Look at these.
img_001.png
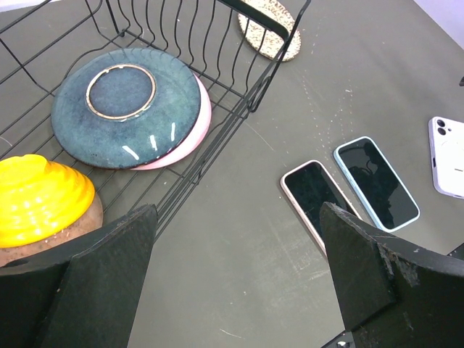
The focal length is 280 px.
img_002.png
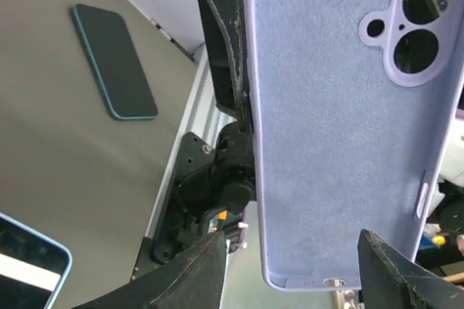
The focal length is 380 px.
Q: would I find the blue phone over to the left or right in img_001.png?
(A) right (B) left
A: (A)
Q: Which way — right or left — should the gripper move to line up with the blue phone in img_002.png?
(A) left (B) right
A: (A)
